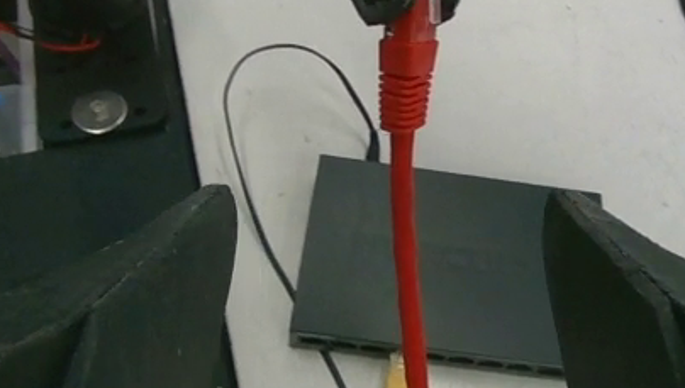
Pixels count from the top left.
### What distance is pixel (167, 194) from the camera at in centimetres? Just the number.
41.6

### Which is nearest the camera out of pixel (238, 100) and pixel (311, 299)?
pixel (311, 299)

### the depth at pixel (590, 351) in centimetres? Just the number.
11.4

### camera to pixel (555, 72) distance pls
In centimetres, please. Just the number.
47.4

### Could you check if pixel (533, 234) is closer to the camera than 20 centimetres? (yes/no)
No

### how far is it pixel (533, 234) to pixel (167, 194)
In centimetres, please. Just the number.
20.0

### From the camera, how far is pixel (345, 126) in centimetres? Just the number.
44.4

